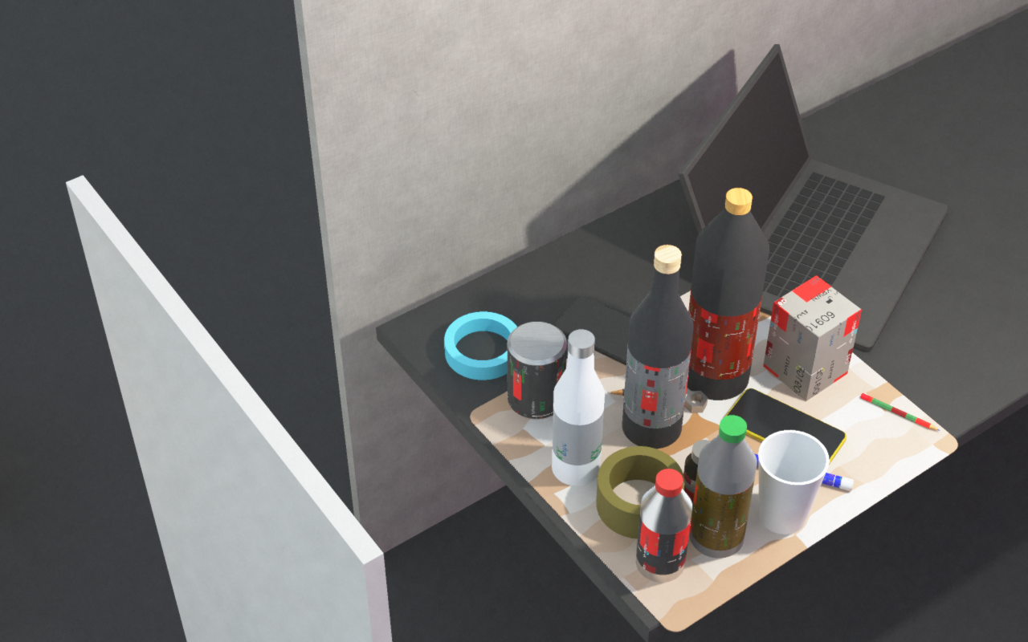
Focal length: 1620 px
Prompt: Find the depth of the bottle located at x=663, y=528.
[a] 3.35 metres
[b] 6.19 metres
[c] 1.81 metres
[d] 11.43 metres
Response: [c] 1.81 metres

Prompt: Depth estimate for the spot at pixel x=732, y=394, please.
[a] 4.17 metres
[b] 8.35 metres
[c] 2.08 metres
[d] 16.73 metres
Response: [c] 2.08 metres

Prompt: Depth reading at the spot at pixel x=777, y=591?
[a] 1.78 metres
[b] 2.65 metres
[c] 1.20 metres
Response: [b] 2.65 metres

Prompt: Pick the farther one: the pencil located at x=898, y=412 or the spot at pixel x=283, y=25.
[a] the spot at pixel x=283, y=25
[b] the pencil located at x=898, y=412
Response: [a] the spot at pixel x=283, y=25

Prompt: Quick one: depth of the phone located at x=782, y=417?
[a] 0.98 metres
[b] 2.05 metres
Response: [b] 2.05 metres

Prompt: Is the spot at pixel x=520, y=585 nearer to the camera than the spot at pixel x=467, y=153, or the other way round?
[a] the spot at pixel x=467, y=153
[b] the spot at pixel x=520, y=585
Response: [a] the spot at pixel x=467, y=153

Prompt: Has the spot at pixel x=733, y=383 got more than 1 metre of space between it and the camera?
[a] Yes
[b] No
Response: [a] Yes

